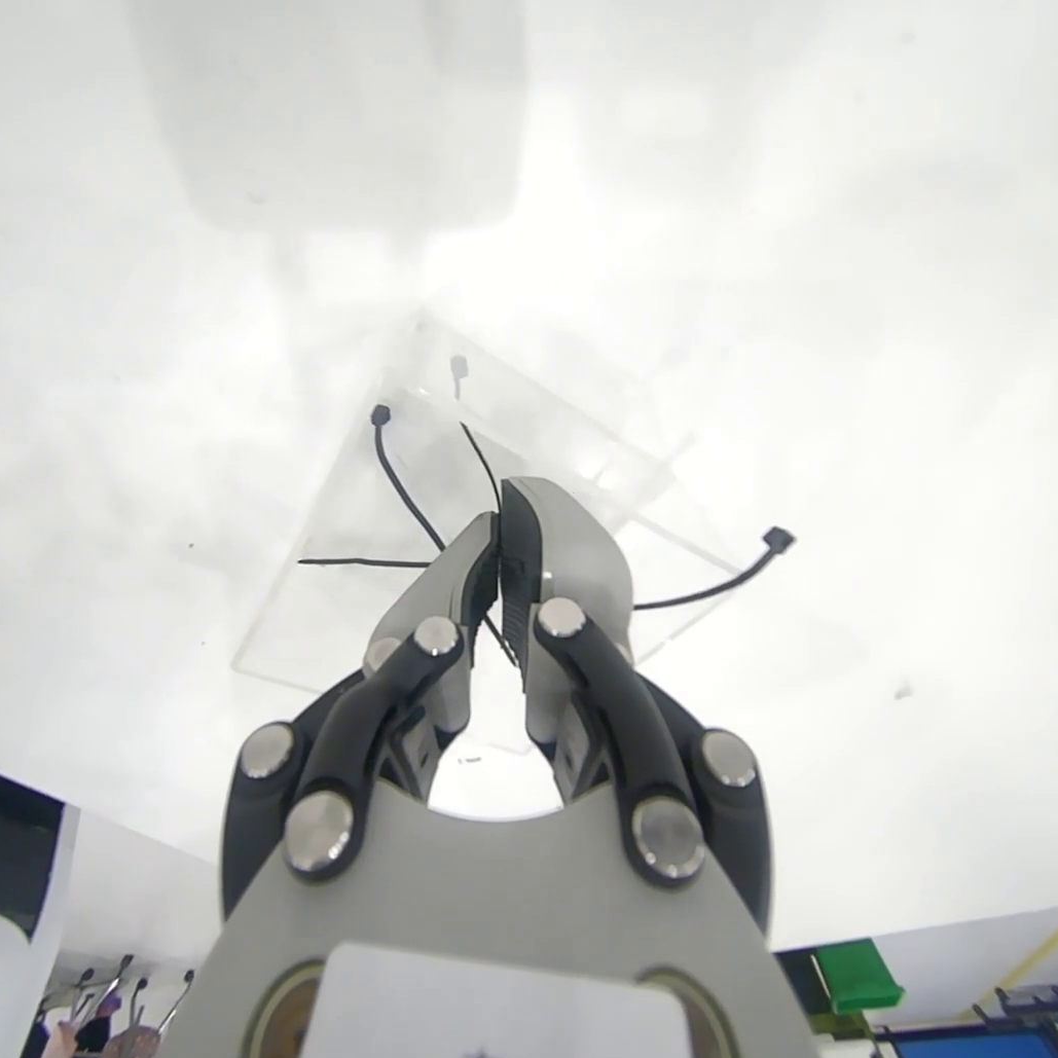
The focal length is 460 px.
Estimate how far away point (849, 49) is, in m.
0.09
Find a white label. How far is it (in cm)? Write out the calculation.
Location: (396, 1016)
Edge pixels: (314, 1014), (684, 1014)
Size in the image = 684 - 314 = 370 px
Physical size ≈ 3.5 cm
Distance = focal length * physical size / size in the image = 460 * 3.5 / 370 = 4.4 cm
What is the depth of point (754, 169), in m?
0.10
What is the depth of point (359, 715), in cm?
7.2
